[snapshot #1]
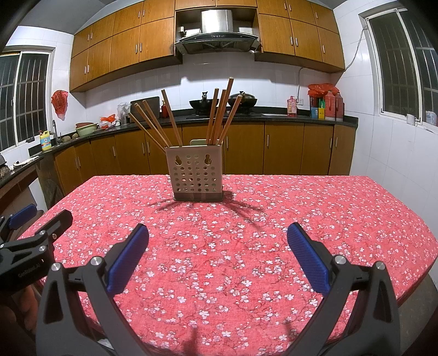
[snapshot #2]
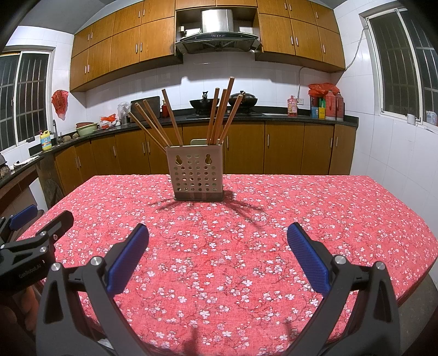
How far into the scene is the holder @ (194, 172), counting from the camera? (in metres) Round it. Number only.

0.4

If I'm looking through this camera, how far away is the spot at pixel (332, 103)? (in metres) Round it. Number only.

1.5

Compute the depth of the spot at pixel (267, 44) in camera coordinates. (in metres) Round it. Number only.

1.3

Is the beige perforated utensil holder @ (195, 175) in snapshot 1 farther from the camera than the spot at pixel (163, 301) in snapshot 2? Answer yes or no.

Yes

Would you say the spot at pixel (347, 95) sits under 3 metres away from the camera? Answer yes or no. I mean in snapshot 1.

Yes

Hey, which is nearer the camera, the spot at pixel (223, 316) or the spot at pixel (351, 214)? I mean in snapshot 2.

spot at pixel (223, 316)

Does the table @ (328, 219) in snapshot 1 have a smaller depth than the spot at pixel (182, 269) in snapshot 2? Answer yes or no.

No

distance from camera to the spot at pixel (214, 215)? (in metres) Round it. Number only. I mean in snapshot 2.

0.4

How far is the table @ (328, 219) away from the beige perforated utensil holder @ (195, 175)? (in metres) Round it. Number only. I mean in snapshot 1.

0.3

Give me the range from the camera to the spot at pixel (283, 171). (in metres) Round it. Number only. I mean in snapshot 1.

1.6

